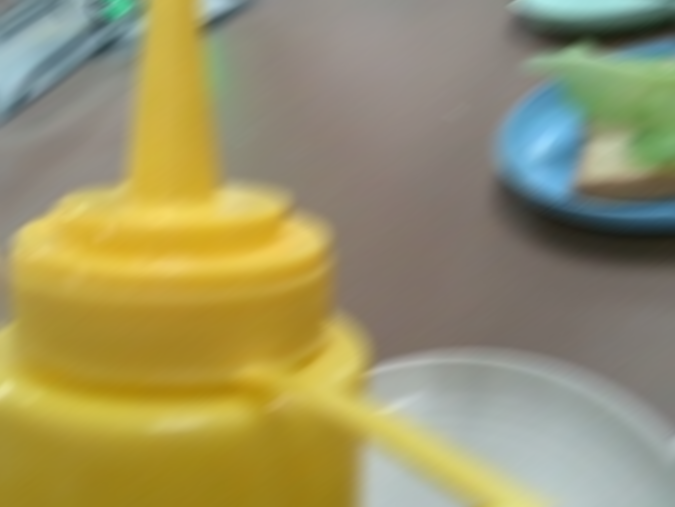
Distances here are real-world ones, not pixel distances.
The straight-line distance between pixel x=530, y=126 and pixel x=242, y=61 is 430 mm.
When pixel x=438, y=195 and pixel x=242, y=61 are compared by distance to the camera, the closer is pixel x=438, y=195.
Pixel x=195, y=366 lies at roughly 87 mm from the camera.
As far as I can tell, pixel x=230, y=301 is 87 mm from the camera.
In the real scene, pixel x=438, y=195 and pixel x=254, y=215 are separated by 441 mm, point to point.
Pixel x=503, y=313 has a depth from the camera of 419 mm.
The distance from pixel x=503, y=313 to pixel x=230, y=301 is 347 mm.
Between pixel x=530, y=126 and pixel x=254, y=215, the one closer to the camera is pixel x=254, y=215.
